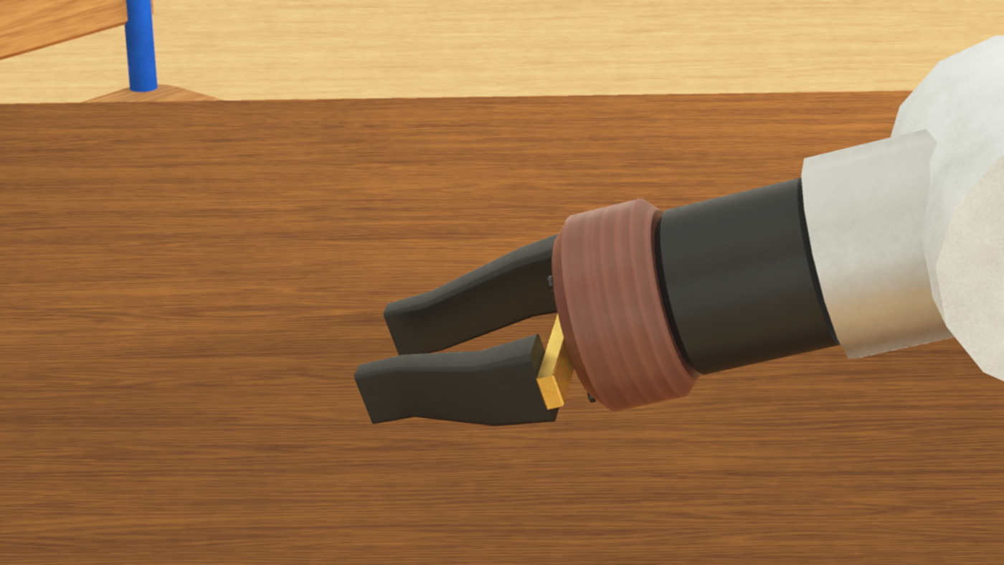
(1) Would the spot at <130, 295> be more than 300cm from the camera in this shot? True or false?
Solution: false
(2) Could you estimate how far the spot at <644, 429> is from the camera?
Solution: approx. 113.7cm
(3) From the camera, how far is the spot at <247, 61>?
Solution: approx. 400.6cm
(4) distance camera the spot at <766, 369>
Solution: approx. 119.9cm
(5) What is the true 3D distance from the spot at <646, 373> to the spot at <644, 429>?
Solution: approx. 40.0cm
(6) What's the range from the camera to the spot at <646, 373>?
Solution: approx. 74.0cm
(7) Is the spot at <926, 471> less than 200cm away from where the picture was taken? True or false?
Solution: true
